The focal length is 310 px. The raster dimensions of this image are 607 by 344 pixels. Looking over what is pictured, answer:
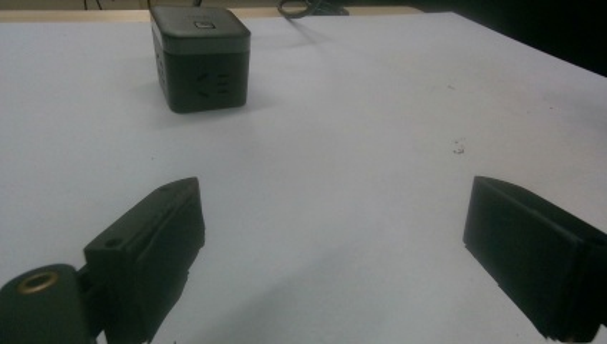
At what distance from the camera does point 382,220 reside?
19.0cm

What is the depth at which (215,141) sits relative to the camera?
0.21 meters

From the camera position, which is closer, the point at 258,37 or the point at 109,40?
the point at 109,40

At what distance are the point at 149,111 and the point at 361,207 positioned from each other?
0.543ft

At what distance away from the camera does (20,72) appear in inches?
9.27

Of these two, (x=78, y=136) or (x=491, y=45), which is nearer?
(x=78, y=136)

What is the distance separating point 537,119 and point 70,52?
46.3 cm

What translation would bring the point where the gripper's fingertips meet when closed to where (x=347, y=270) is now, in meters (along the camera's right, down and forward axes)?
(0.013, 0.043, 0.046)

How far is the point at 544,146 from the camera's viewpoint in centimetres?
29.4

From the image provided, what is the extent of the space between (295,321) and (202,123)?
0.498 feet

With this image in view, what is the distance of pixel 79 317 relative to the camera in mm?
48

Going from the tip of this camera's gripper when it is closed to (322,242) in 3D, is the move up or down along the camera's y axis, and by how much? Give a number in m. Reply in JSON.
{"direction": "down", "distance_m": 0.031}

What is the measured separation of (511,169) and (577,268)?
22.9 cm

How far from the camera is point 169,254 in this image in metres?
0.07

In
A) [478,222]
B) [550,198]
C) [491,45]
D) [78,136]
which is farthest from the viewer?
[491,45]

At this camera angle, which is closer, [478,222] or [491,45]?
[478,222]

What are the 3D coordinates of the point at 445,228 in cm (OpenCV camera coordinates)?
(8.9, 3.5, 19.4)

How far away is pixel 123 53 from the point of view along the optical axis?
28.0cm

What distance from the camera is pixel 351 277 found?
0.16 meters

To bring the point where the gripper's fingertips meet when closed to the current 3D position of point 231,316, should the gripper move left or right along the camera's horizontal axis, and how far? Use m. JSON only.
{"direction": "left", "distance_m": 0.041}

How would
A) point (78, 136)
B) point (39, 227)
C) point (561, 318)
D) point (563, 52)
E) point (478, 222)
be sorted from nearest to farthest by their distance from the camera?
point (561, 318), point (478, 222), point (39, 227), point (78, 136), point (563, 52)

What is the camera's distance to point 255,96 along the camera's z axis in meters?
0.27

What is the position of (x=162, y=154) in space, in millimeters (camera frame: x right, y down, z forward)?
(-89, -12, 196)

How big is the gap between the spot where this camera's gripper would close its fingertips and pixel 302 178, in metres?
0.09

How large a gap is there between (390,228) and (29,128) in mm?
230

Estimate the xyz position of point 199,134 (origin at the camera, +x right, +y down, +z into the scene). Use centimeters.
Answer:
(-7.3, -2.7, 21.7)

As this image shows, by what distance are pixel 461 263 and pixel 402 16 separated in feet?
1.62
